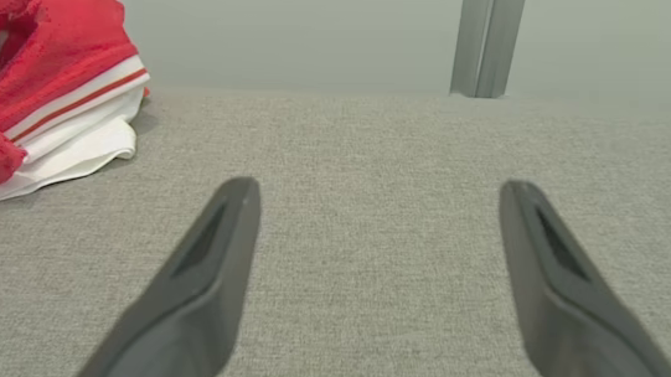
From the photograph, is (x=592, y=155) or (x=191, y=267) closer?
(x=191, y=267)

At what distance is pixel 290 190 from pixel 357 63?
459mm

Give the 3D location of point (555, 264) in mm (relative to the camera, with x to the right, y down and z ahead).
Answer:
(31, 11, 84)

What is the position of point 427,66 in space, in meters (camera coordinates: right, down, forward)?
(0.118, -0.156, 0.762)

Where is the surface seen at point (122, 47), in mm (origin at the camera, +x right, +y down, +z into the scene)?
(-127, -85, 364)

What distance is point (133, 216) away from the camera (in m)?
0.312

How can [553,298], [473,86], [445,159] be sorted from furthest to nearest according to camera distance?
[473,86] > [445,159] > [553,298]

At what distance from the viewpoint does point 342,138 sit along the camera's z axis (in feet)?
1.279

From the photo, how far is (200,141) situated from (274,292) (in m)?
0.147

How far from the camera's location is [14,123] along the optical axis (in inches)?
12.83

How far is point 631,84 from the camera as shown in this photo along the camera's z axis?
0.772 m

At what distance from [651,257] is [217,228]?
0.269 m

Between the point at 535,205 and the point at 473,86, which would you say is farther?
the point at 473,86

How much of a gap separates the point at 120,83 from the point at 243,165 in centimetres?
9.0

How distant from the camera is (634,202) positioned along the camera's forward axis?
13.21 inches

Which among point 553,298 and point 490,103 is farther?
point 490,103

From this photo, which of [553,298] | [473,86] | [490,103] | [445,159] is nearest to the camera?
[553,298]

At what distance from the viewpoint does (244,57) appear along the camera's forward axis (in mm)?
758

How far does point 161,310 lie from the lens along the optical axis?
7.7cm

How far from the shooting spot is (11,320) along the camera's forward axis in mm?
254

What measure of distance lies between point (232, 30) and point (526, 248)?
69.7cm

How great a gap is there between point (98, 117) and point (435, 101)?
0.237 meters

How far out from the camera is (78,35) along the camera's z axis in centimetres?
34.0
